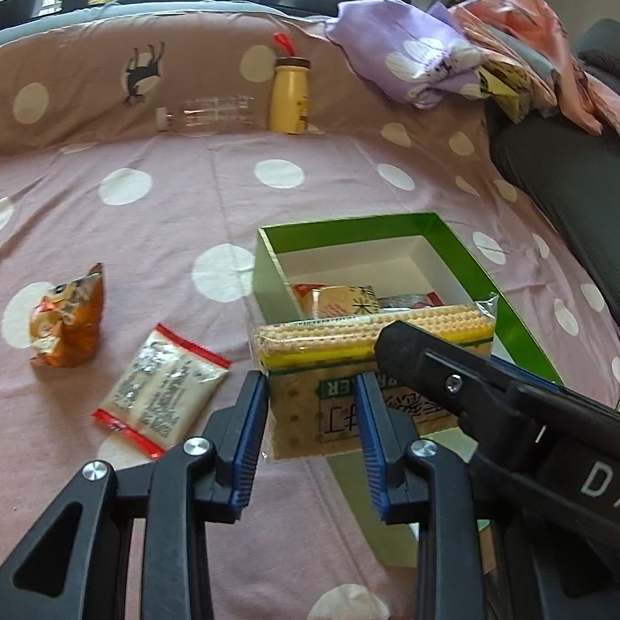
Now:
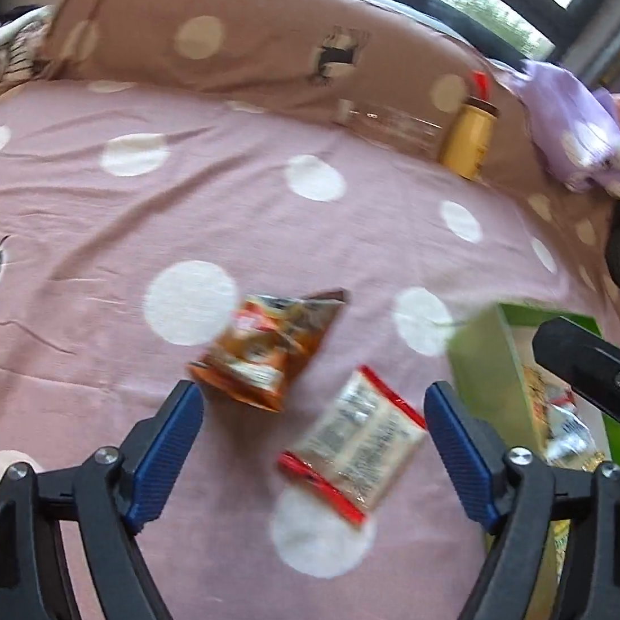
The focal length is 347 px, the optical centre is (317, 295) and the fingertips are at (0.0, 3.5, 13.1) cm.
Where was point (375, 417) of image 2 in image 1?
[166, 365]
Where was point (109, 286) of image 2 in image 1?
out of view
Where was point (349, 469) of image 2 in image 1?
[146, 414]
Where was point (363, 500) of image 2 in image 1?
[165, 440]
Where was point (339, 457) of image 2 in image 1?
[135, 405]
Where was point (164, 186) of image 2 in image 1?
[8, 237]
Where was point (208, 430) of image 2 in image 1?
[44, 403]
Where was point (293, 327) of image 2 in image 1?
[70, 304]
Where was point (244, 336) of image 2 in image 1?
[35, 320]
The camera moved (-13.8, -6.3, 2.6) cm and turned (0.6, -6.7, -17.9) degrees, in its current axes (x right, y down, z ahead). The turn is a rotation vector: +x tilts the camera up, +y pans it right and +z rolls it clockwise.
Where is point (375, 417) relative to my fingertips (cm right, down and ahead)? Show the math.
In image 1: (166, 365)
Lens distortion: too large to triangulate
Depth by eye ≈ 22.9 cm
Right of the camera ≈ 4.0 cm
Down from the camera ≈ 8.5 cm
From the fingertips = (right, down, depth) - fingertips = (4.0, 8.5, 22.9) - (0.0, 3.5, 13.1) = (4.0, 5.0, 9.8) cm
If I closed now, would that point be between the fingertips? no
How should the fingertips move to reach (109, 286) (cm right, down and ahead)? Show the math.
In image 1: out of view, so can't triangulate
Depth by eye ≈ 22.0 cm
Right of the camera ≈ -15.3 cm
Down from the camera ≈ -0.7 cm
From the fingertips = (right, down, depth) - fingertips = (-15.3, -0.7, 22.0) - (0.0, 3.5, 13.1) = (-15.3, -4.2, 8.9) cm
If I closed now, would that point be between the fingertips? no
